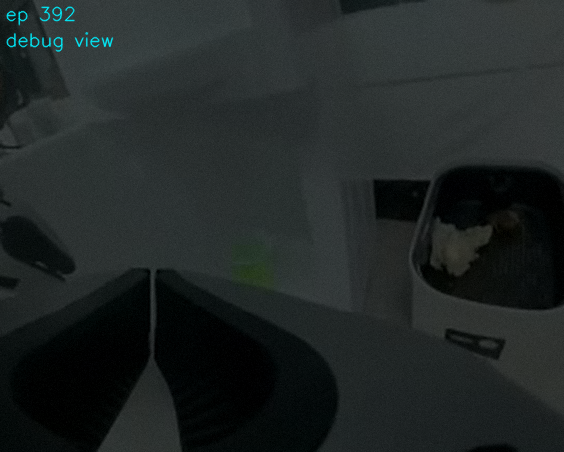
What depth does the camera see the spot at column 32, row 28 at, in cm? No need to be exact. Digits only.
131
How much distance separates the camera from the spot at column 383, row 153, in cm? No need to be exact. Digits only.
59
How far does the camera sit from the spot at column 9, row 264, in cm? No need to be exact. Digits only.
22
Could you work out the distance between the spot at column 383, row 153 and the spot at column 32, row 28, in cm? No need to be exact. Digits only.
217
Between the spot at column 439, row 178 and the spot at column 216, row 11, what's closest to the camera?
spot at column 216, row 11
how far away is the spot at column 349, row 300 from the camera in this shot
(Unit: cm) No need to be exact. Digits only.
43
